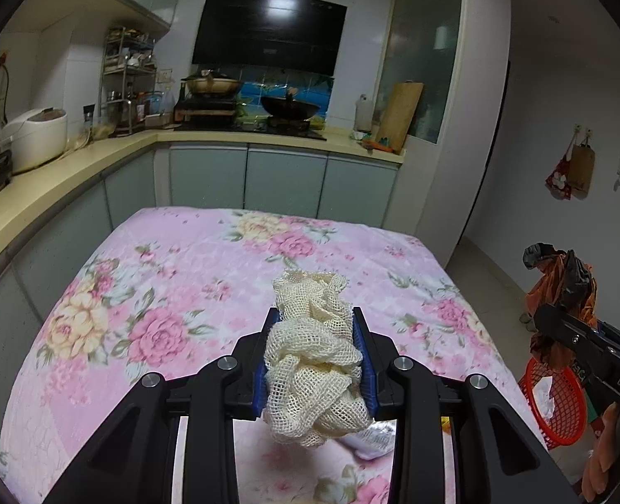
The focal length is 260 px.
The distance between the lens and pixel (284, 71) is 128.2 cm.
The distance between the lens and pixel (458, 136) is 86.3 cm.
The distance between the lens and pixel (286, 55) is 114.8 cm.
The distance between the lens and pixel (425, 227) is 109.4 cm.
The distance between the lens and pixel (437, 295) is 39.1 cm.
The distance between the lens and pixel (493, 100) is 77.1 cm.
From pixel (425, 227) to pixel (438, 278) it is 73.0 cm.
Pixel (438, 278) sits 44.3 cm from the camera.
